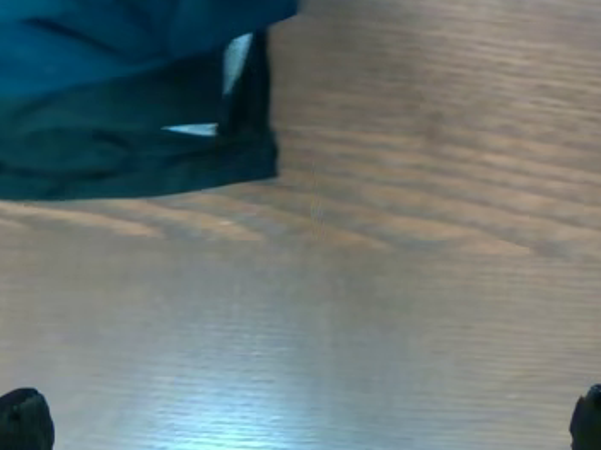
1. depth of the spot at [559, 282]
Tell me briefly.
The range from the camera to the spot at [559, 282] is 32.9 centimetres.
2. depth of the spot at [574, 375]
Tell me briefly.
The range from the camera to the spot at [574, 375] is 32.3 centimetres.
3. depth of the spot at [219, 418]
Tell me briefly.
The range from the camera to the spot at [219, 418] is 31.2 centimetres.
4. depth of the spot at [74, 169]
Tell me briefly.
The range from the camera to the spot at [74, 169] is 31.2 centimetres.
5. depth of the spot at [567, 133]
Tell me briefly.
The range from the camera to the spot at [567, 133] is 34.0 centimetres.
